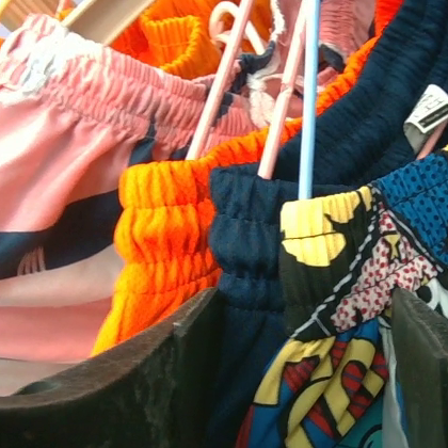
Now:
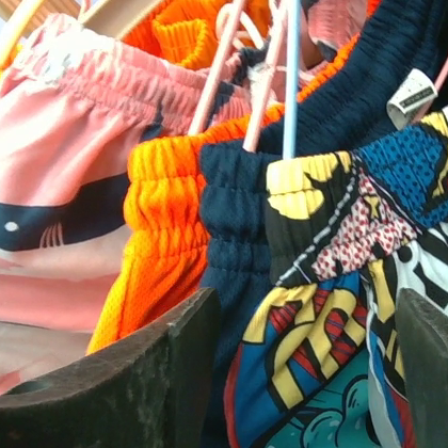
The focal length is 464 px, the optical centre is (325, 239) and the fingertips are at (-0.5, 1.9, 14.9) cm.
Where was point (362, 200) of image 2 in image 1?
[383, 240]
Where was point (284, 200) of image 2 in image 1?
[302, 244]
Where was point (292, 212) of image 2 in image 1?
[311, 259]
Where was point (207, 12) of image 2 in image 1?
[200, 8]
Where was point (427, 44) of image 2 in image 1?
[443, 56]
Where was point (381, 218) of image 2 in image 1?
[401, 257]
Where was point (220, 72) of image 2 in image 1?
[223, 85]
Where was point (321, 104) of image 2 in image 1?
[338, 121]
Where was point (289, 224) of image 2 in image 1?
[307, 271]
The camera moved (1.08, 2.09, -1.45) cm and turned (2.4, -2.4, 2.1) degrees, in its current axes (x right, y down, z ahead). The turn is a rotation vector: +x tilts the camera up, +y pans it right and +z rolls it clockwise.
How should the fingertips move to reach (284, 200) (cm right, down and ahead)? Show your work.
In image 1: (302, 244)
Lens distortion: small
Corrected for the turn = (302, 244) rotated by (-2.4, 2.4, -2.1) degrees = (322, 264)
Disparity in y = 264 - 200 = 64 px
Pixels from centre = 264 - 239 = 25 px
Depth = (focal length × move down - pixels from centre × move ahead) / disparity = (464 × 2.09 - 25 × (-1.45)) / 64 = (969.76 - (-36.25)) / 64 = 1006.01 / 64 = 15.7 cm
Right of the camera = (x - centre x) × depth / focal length = (284 - 325) × 15.7 / 464 = -1.4 cm
Down from the camera = (y - centre y) × depth / focal length = (200 - 239) × 15.7 / 464 = -1.3 cm
Offset = (right, down, depth) - fingertips = (-1.4, -1.3, 15.7) - (-0.5, 1.9, 14.9) = (-0.9, -3.2, 0.8) cm
Would the fingertips close on that exact spot? no
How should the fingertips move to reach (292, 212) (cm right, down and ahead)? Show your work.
In image 1: (311, 259)
Lens distortion: small
Corrected for the turn = (311, 259) rotated by (-2.4, 2.4, -2.1) degrees = (332, 279)
Disparity in y = 279 - 212 = 67 px
Pixels from centre = 279 - 239 = 40 px
Depth = (focal length × move down - pixels from centre × move ahead) / disparity = (464 × 2.09 - 40 × (-1.45)) / 67 = (969.76 - (-58)) / 67 = 1027.76 / 67 = 15.3 cm
Right of the camera = (x - centre x) × depth / focal length = (292 - 325) × 15.3 / 464 = -1.1 cm
Down from the camera = (y - centre y) × depth / focal length = (212 - 239) × 15.3 / 464 = -0.9 cm
Offset = (right, down, depth) - fingertips = (-1.1, -0.9, 15.3) - (-0.5, 1.9, 14.9) = (-0.6, -2.8, 0.4) cm
Would the fingertips close on that exact spot? no
